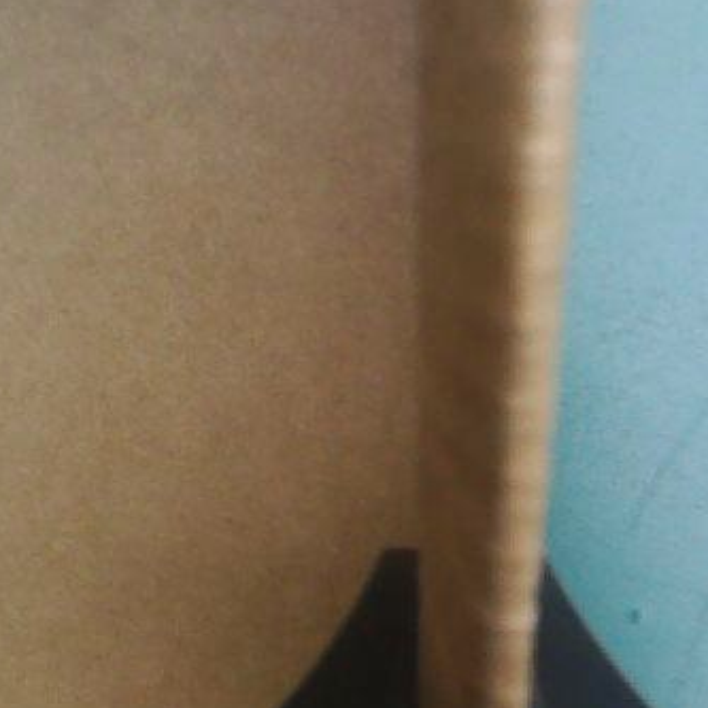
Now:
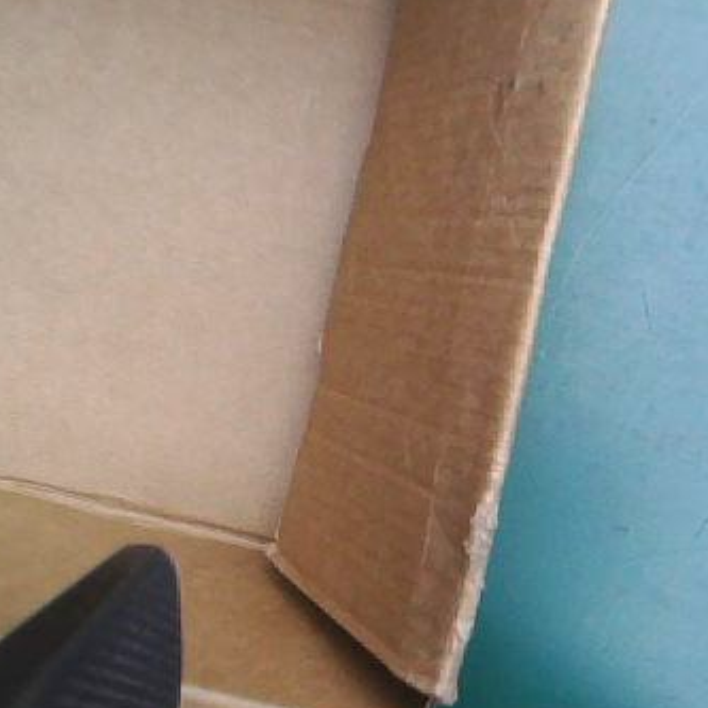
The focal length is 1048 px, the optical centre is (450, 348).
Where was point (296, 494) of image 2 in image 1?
hidden
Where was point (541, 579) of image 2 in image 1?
out of view
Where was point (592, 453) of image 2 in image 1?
hidden
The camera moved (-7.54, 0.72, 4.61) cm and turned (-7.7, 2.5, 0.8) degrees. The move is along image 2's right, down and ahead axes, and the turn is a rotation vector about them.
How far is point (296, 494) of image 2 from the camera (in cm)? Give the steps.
In image 1: hidden, so can't triangulate
Estimated depth: about 29.7 cm
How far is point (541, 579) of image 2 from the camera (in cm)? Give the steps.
In image 1: out of view, so can't triangulate
Estimated depth: about 31.2 cm
